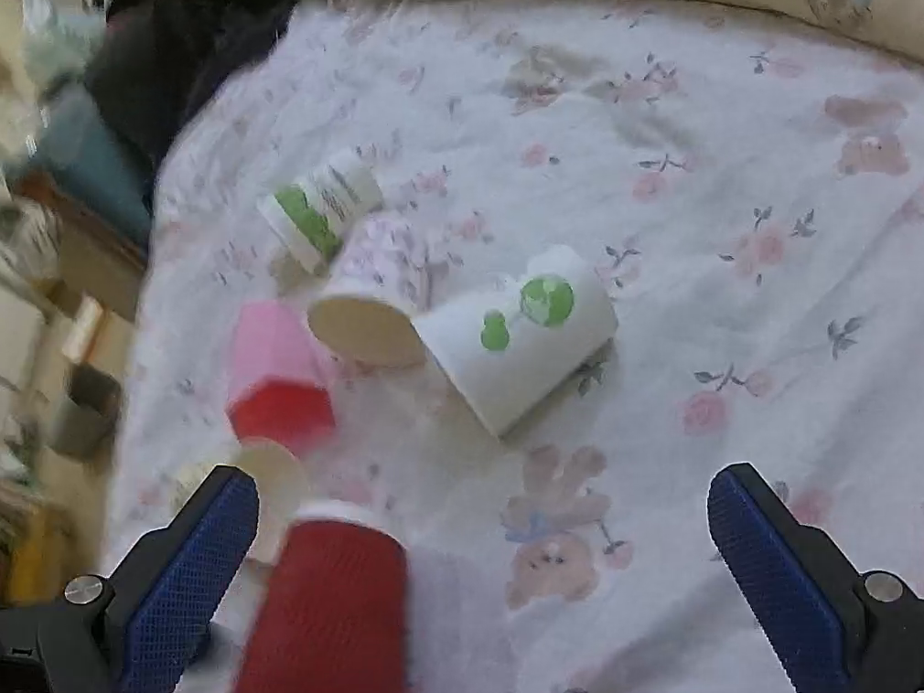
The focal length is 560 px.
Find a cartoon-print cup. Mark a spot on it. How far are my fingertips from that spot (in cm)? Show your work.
Where the fingertips would meet: at (487, 467), depth ≈ 12.9 cm
Cartoon-print cup: at (507, 345), depth ≈ 24.2 cm
Forward = object depth - fingertip depth = 24.2 - 12.9 = 11.3 cm
Right of the fingertips ≈ 1.0 cm
Down from the fingertips ≈ -2.2 cm
Total distance = √(forward² + right² + down²) = √(11.3² + 1.0² + (-2.2)²) = 11.6 cm
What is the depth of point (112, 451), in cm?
133.1
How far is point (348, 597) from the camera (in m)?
0.215
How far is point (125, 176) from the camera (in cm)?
61.6
